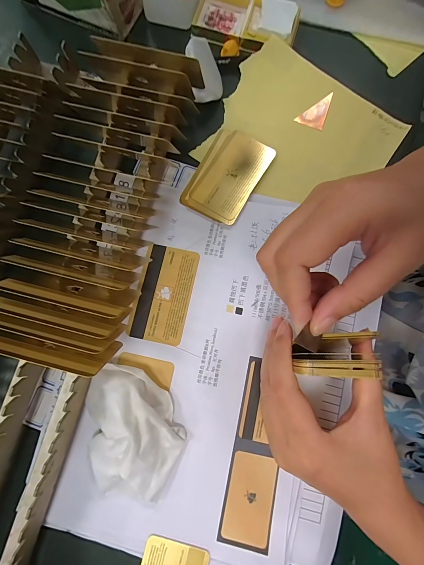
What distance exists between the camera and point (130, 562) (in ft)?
0.74

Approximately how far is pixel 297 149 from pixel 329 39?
5.56 inches

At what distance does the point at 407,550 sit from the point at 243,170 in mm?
316

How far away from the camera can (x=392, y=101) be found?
0.31 meters

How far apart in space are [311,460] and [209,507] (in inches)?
4.27

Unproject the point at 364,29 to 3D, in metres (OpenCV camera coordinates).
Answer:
(0.164, -0.272, 0.319)

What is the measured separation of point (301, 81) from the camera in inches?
12.02

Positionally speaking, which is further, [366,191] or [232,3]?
[232,3]

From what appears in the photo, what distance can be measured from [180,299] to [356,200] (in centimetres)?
16.8

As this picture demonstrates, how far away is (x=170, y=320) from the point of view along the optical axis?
0.26m

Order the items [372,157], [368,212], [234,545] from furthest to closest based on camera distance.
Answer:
[372,157] > [234,545] > [368,212]

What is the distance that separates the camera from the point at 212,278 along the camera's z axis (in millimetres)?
271

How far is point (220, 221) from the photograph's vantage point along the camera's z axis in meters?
0.28

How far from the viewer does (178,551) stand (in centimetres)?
22.7

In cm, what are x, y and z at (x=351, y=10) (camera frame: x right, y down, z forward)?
(15.1, -29.5, 32.1)

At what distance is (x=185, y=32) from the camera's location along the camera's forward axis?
12.62 inches

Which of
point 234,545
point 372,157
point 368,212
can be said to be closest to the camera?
point 368,212

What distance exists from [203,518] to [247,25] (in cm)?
47.1

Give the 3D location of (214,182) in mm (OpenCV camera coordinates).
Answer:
(2, -96, 286)

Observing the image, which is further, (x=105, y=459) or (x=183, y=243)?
(x=183, y=243)

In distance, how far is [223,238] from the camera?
28.0cm

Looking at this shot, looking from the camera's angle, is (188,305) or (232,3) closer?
(188,305)

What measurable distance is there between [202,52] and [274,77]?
0.259 ft
